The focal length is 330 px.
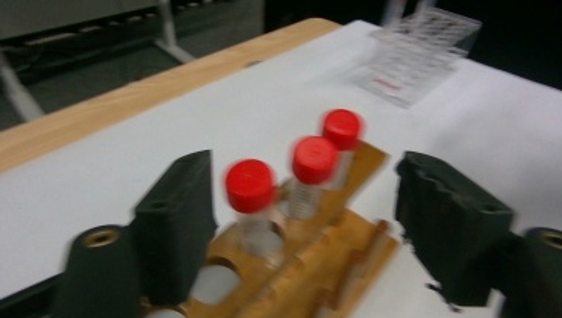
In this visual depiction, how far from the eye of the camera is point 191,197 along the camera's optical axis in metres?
0.079

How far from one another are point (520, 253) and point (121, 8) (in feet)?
6.076

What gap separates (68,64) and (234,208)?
1905 millimetres

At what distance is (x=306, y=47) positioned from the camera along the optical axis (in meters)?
0.530

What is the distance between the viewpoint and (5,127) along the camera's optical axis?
1258mm

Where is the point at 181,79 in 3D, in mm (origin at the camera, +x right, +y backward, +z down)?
(-143, -470, -114)

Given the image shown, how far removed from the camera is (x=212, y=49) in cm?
185.8

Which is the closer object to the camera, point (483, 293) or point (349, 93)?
point (483, 293)

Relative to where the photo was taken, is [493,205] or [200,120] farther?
[200,120]

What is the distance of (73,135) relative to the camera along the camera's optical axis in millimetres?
367

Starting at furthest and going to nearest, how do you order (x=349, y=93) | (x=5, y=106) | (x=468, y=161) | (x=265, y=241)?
(x=5, y=106) > (x=349, y=93) > (x=468, y=161) > (x=265, y=241)

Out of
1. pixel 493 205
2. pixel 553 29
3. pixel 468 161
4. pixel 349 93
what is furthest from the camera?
pixel 553 29

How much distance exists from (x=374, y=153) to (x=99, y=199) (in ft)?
0.756

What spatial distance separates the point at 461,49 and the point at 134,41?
183.3cm

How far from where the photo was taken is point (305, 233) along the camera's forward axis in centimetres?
16.7

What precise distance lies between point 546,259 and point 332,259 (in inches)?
7.40

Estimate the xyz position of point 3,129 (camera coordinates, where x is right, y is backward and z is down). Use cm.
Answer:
(-107.8, -125.3, -11.5)

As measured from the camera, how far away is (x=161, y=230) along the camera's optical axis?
6.9 centimetres

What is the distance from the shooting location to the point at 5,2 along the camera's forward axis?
1.249 meters

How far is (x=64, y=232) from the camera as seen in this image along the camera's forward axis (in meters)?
0.254

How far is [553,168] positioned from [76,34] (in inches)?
88.35

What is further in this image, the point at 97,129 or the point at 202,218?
the point at 97,129

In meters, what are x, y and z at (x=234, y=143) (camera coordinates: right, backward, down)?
(-0.049, -0.346, -0.017)
